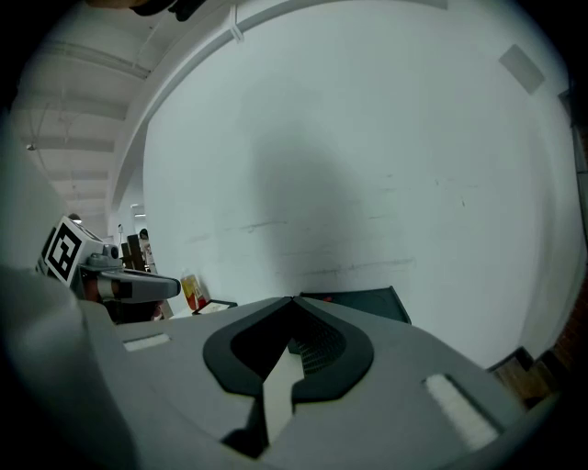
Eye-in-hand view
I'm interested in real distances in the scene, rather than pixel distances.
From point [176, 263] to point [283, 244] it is 646 mm.
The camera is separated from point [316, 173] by 314 mm.
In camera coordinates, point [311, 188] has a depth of 323 mm.
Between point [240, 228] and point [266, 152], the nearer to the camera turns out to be point [266, 152].
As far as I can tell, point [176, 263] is 592 mm from the camera.
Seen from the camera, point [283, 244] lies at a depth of 370 mm.
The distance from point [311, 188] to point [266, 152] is 163 mm.
